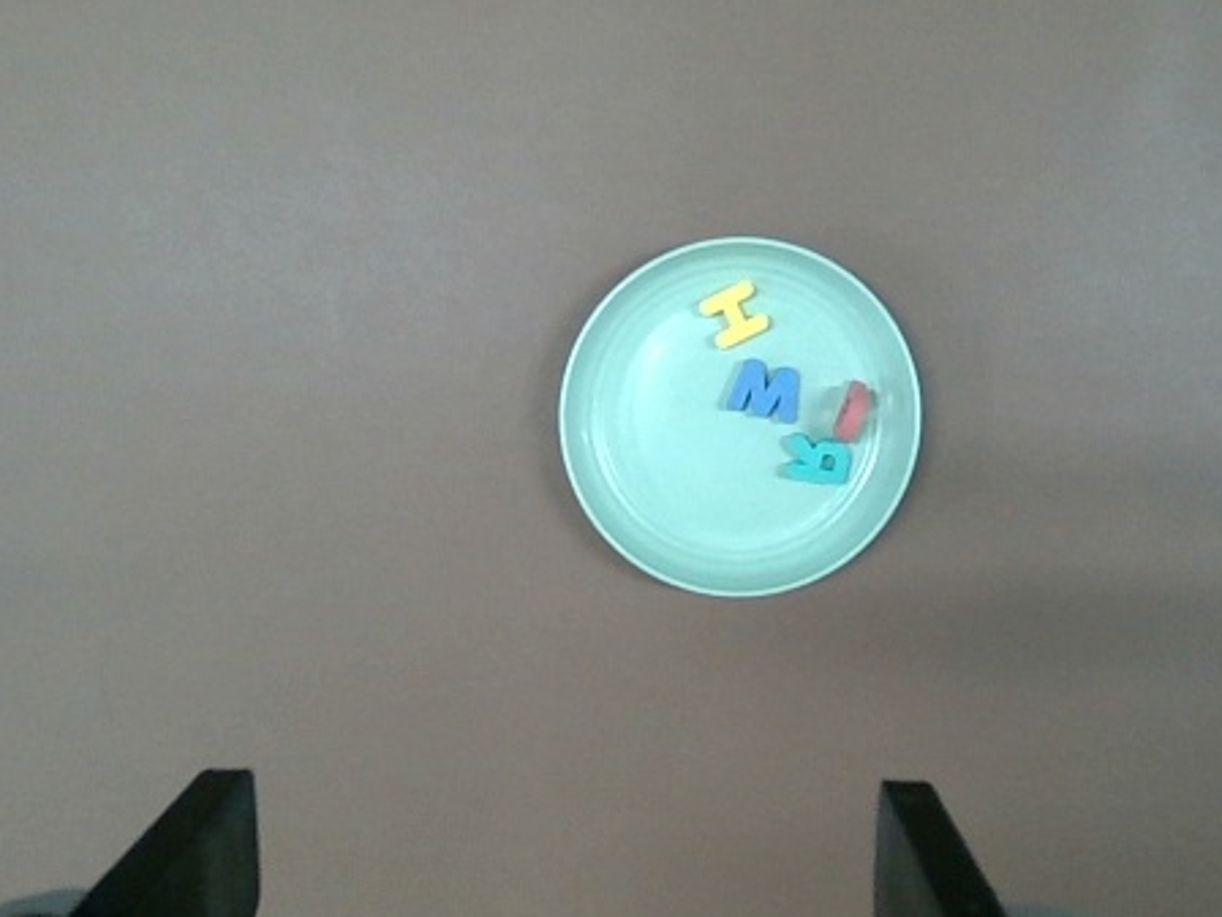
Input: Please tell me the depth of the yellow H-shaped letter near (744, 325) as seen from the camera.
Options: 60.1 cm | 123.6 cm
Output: 60.1 cm
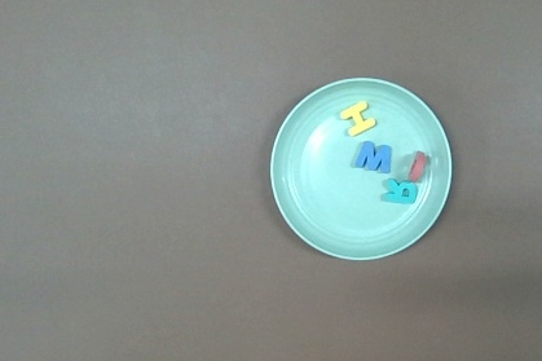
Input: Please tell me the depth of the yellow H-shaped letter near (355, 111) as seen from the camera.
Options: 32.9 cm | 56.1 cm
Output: 56.1 cm
